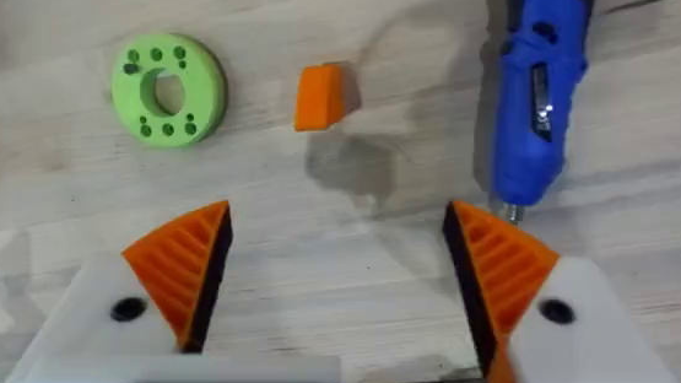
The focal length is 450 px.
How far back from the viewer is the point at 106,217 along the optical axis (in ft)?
1.324

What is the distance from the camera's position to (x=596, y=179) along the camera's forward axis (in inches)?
13.30

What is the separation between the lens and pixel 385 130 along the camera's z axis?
1.150 feet

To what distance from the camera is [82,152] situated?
0.391 metres

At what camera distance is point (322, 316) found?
39.8 centimetres

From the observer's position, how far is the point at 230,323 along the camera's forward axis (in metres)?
0.413

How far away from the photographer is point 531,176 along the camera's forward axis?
0.301 m

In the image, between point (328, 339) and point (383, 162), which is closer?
point (383, 162)

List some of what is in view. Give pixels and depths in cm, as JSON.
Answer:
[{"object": "screwdriver", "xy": [538, 86], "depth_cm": 28.8}]

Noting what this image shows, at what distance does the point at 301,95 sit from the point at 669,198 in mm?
279

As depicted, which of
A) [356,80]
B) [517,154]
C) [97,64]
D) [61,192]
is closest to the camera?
[517,154]

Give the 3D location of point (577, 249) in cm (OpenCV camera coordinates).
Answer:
(18.4, 4.5, 35.3)

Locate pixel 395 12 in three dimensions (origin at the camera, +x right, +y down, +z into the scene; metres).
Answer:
(0.040, -0.131, 0.329)

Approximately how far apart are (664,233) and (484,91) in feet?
0.568

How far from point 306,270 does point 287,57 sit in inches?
7.02

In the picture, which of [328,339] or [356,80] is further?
[328,339]

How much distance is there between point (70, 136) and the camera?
38.9 cm

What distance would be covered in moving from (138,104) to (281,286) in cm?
19.2
